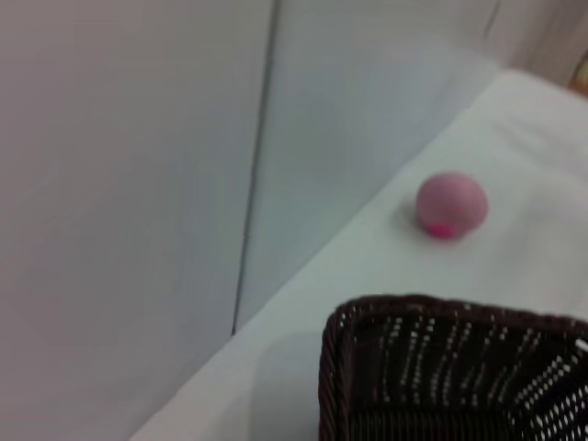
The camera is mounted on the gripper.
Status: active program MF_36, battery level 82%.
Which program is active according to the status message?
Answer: Program MF_36
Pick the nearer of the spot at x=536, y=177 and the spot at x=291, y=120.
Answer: the spot at x=291, y=120
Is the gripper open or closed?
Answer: I can't tell, because no gripper fingers are clearly visible in the photo.
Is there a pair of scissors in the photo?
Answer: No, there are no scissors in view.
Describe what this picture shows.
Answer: A dark brown woven basket and a round pink object sit on a white surface beside a pale grey wall or panel, with the background blurred.
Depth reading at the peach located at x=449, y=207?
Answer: 58.9 cm
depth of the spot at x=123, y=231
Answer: 28.2 cm
